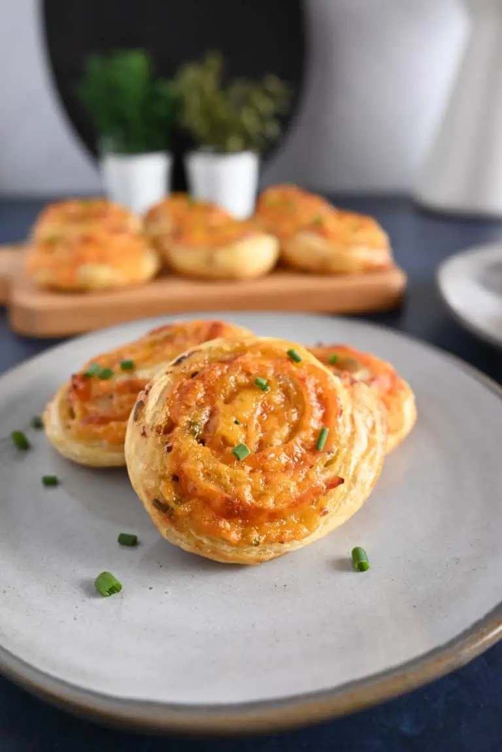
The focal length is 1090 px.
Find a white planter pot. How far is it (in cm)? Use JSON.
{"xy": [224, 179], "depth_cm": 73.8}
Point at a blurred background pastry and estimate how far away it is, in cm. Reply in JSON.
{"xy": [91, 261], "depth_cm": 58.9}
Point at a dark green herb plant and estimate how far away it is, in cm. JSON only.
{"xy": [230, 107], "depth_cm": 75.2}
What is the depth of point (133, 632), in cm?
39.3
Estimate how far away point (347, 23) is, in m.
0.789
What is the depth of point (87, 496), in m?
0.446
